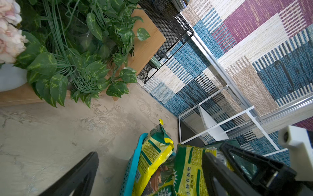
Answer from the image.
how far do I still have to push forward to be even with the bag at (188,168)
4.8cm ahead.
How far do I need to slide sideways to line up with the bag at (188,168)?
Close to 6.0cm to the right.
